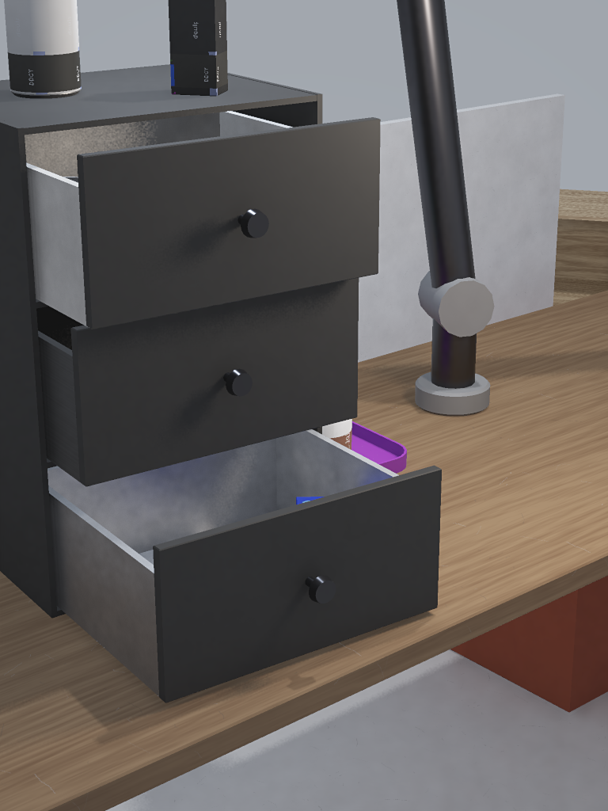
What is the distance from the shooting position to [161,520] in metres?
1.706

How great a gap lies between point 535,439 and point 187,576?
79.4 centimetres

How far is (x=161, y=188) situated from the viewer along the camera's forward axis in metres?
1.375

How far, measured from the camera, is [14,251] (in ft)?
4.806

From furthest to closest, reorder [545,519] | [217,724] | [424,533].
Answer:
1. [545,519]
2. [424,533]
3. [217,724]

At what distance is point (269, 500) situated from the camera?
1.789 m

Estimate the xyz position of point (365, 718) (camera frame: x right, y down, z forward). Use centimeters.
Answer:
(11.8, 60.1, 289.1)

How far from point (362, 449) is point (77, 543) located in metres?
0.587

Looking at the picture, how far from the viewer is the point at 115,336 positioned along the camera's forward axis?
4.696 ft

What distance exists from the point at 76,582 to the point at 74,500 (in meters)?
0.125

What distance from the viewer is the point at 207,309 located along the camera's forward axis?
1.483m

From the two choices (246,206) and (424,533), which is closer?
(246,206)

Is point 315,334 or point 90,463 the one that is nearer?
point 90,463

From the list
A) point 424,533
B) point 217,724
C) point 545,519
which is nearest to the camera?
point 217,724

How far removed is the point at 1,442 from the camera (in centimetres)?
159.9

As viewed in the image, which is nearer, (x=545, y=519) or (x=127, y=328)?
(x=127, y=328)

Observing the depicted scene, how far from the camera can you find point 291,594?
4.791 feet

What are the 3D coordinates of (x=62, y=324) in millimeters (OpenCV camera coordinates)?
(-277, -93, 1725)

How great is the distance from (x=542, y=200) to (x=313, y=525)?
1.711 metres

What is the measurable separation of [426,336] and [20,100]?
4.769 feet

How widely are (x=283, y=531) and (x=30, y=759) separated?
12.24 inches

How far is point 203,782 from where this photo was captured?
8.854 ft

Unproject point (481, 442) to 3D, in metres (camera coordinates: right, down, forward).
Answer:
(0.240, 0.050, 2.037)
